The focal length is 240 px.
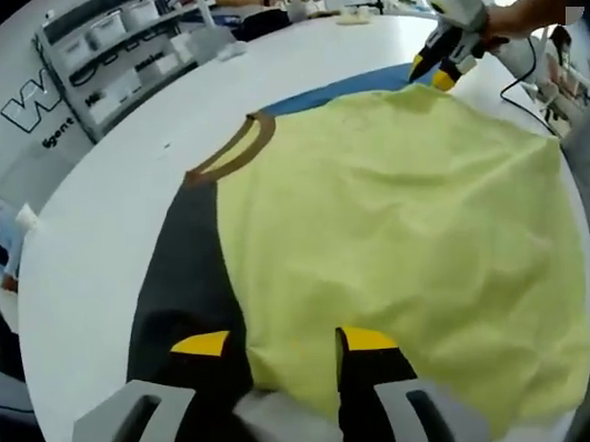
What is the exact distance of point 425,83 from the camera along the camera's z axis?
28.2 cm

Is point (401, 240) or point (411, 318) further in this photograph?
point (401, 240)

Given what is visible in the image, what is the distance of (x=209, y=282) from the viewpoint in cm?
15.4

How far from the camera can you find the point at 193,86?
1.875 ft

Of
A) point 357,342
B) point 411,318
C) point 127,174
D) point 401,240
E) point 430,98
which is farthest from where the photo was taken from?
point 127,174

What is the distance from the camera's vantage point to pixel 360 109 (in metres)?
0.254

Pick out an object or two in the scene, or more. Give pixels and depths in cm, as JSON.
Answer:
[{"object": "brown collar", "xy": [235, 152], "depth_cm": 25.1}, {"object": "round white table", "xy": [107, 213], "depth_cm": 26.1}, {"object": "pale yellow garment", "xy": [407, 213], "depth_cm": 15.5}]

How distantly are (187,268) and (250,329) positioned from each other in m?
0.077

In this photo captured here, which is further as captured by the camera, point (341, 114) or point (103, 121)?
point (103, 121)

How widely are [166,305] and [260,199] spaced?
114 millimetres

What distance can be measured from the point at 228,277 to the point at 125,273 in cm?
12.4

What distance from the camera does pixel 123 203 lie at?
0.260m

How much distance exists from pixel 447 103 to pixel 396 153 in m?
0.142

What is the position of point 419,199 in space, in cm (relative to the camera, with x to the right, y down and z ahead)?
(9.4, -1.6, 16.1)

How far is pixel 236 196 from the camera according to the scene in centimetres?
20.6

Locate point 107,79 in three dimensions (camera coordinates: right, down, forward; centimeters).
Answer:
(-183.9, -144.6, 147.2)

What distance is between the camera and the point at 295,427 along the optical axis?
0.301ft

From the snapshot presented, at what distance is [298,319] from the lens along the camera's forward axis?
0.126 metres
